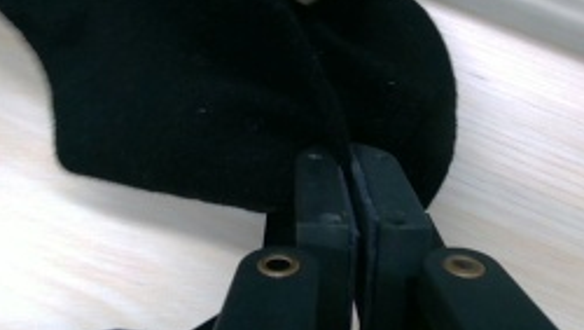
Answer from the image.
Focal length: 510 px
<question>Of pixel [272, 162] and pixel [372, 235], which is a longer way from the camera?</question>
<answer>From the camera's viewpoint, the farther of pixel [272, 162] and pixel [372, 235] is pixel [272, 162].</answer>
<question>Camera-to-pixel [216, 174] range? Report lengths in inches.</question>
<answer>The range from the camera to pixel [216, 174] is 4.8 inches.</answer>
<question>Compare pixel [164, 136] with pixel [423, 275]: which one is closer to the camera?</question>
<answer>Of pixel [164, 136] and pixel [423, 275], the one in front from the camera's view is pixel [423, 275].</answer>
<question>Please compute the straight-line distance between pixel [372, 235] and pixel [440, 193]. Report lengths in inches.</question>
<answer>The distance of pixel [372, 235] from pixel [440, 193] is about 2.6 inches.</answer>
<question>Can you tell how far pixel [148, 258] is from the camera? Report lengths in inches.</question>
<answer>Pixel [148, 258] lies at roughly 5.6 inches from the camera.</answer>
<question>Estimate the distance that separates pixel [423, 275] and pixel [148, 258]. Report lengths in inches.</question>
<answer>Pixel [423, 275] and pixel [148, 258] sit about 3.6 inches from each other.</answer>
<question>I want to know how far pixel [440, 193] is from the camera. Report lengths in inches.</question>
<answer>The range from the camera to pixel [440, 193] is 5.4 inches.</answer>
